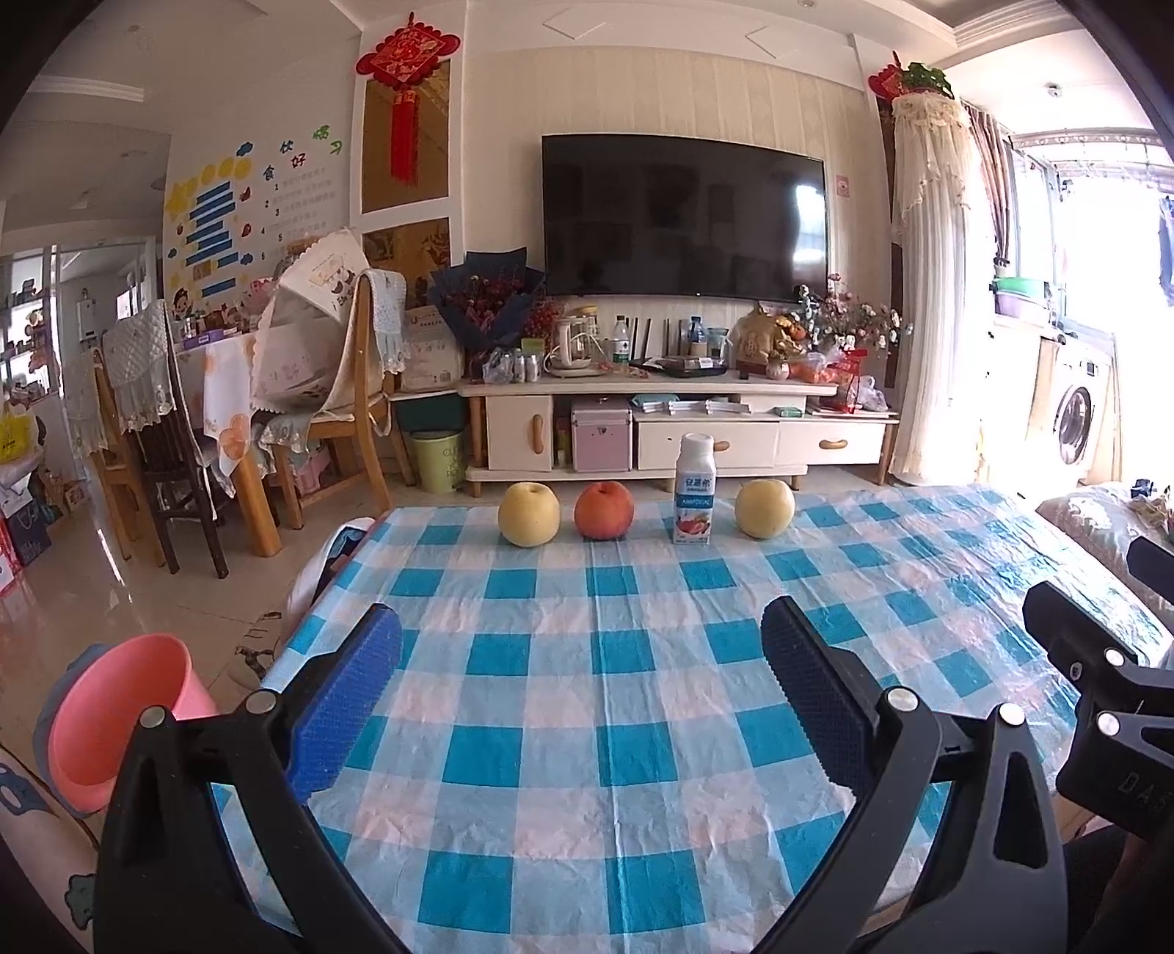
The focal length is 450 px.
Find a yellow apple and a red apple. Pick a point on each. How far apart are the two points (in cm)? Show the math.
Yellow apple: pixel (527, 514), depth ~ 54.0 cm
Red apple: pixel (605, 508), depth ~ 55.8 cm
Offset in the image plane ~ 9.5 cm
Depth offset = 55.8 - 54.0 = 1.8 cm
Total distance = sqrt(offset in the image plane**2 + depth offset**2) = sqrt(9.5**2 + 1.8**2) = 9.7 cm
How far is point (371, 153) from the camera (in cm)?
145.8
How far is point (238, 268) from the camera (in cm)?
165.6
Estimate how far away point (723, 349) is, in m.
1.758
